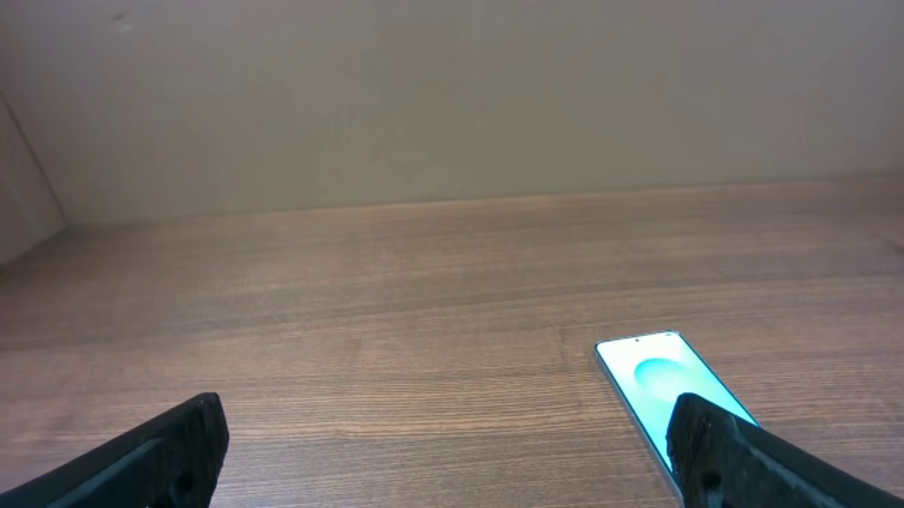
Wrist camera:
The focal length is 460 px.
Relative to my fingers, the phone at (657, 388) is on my right.
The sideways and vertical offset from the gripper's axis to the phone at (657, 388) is 13.9 centimetres right and 14.4 centimetres down.
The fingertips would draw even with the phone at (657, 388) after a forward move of 16.7 centimetres.
